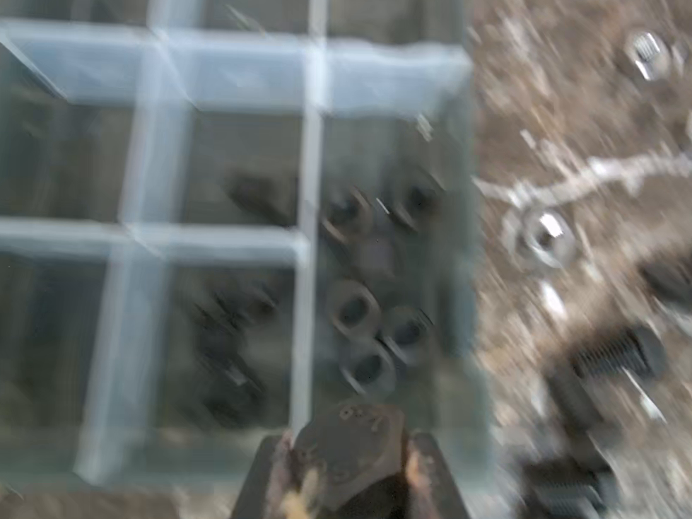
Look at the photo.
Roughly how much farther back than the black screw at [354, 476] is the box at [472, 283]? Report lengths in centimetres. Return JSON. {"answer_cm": 9.0}
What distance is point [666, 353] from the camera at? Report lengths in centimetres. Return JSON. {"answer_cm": 22.9}
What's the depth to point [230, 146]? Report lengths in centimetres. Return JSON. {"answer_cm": 22.8}
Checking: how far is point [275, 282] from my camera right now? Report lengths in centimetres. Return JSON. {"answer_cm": 22.0}
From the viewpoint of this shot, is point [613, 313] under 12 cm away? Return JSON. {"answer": false}
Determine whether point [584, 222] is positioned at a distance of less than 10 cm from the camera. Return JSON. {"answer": false}
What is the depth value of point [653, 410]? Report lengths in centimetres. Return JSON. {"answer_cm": 22.5}
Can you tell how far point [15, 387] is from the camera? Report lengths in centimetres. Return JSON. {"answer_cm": 20.9}
